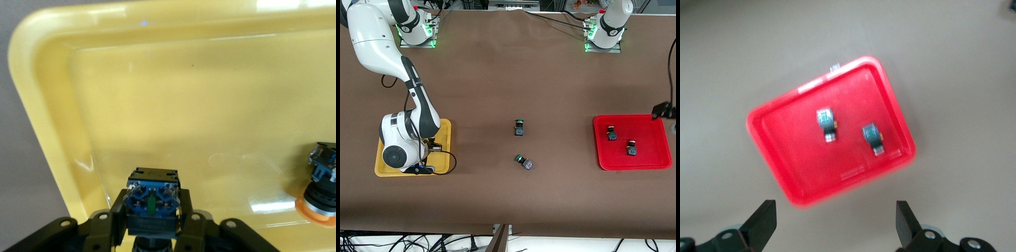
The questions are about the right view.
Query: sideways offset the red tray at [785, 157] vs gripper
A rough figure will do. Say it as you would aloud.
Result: left: six inches
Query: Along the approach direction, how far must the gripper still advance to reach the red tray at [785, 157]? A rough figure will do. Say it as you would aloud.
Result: thirteen inches
